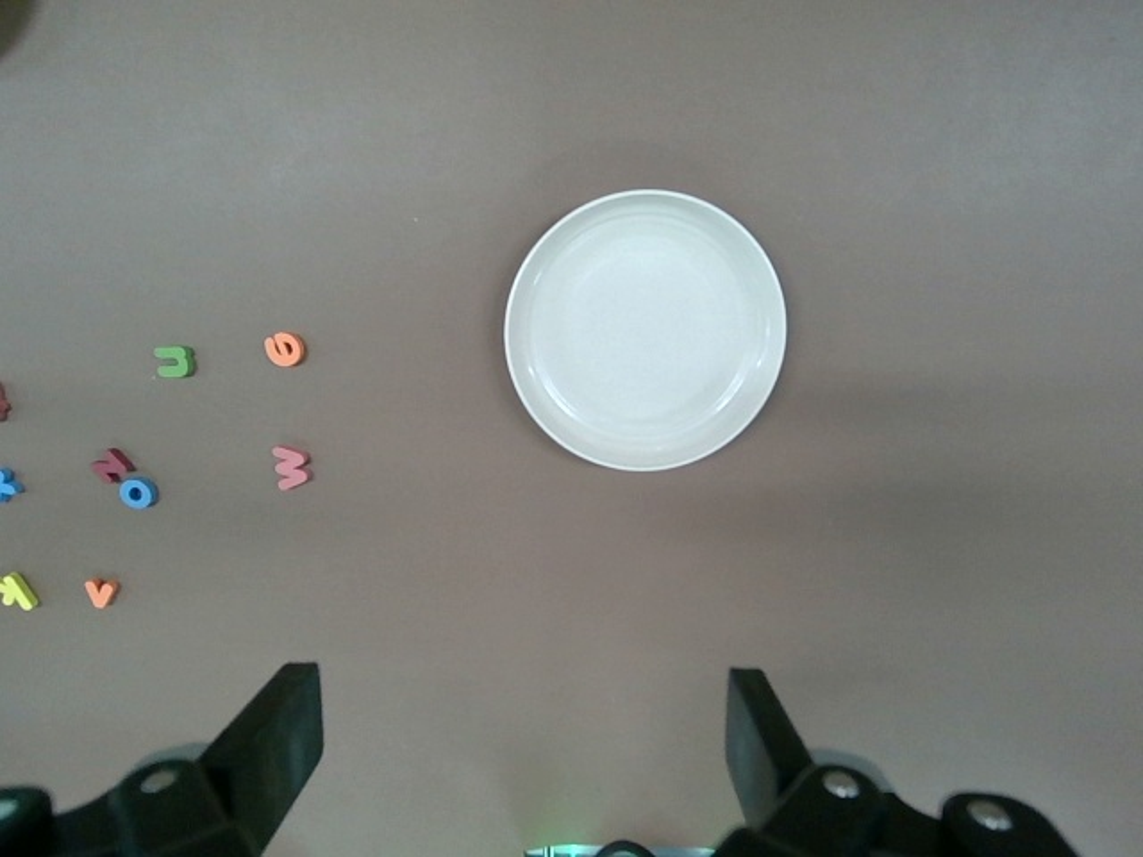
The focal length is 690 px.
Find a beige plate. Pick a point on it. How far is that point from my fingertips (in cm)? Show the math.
Where the fingertips would meet: at (530, 682), depth ≈ 16.4 cm
Beige plate: at (645, 331), depth ≈ 50.6 cm
Ahead = object depth - fingertip depth = 50.6 - 16.4 = 34.2 cm
Right of the fingertips ≈ 6.2 cm
Down from the fingertips ≈ -13.3 cm
Straight-line distance = √(ahead² + right² + down²) = √(34.2² + 6.2² + (-13.3)²) = 37.2 cm
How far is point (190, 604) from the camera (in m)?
0.585
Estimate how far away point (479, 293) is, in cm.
50.7
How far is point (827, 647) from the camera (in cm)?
57.7
